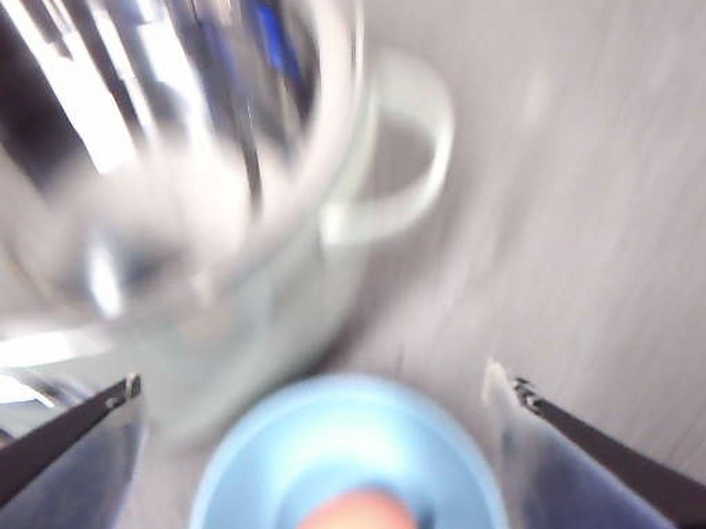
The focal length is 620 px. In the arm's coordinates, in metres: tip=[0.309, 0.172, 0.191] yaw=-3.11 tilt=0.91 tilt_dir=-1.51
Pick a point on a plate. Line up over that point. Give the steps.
Plate: pixel (449, 495)
Where the gripper would land: (327, 516)
Gap right in the picture ≈ 0.052 m
Gap up in the picture ≈ 0.009 m
Picture right, in the arm's axes = (cos(yaw), sin(yaw)) = (cos(-3.11), sin(-3.11)) = (-1.000, -0.032)
Picture up, in the arm's axes = (-sin(yaw), cos(yaw)) = (0.032, -1.000)
Move = gap right × picture right + gap up × picture up = 0.052 × (-1.000, -0.032) + 0.009 × (0.032, -1.000) = (-0.052, -0.011) m
New position = tip + move = (0.309, 0.172) + (-0.052, -0.011) = (0.257, 0.161) m
Distance to move = √((-0.052)² + (-0.011)²) = 0.053 m
Lined up before moving (within 0.02 m)? 0.053 ≥ 0.02, so no
